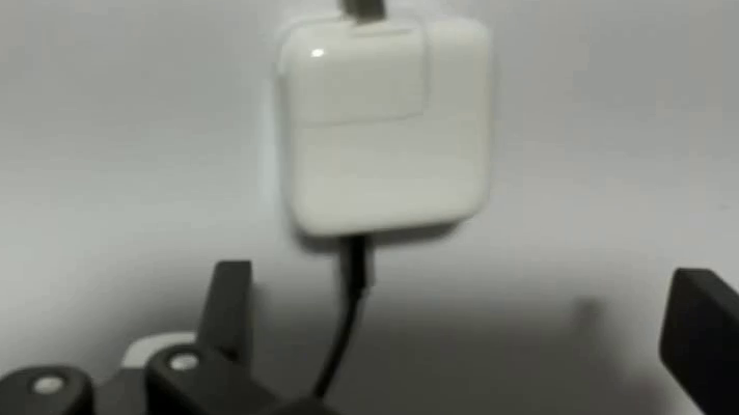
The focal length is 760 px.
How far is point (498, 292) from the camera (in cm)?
21.8
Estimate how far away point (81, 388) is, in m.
0.106
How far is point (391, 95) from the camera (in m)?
0.171
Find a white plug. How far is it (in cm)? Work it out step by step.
Pixel: (386, 77)
Edges: (279, 90), (492, 77)
Size in the image = √((492 − 279)² + (90 − 77)²) = 213 px
True size ≈ 4.9 cm
Depth = focal length × true size / size in the image = 760 × 4.9 / 213 = 17.5 cm
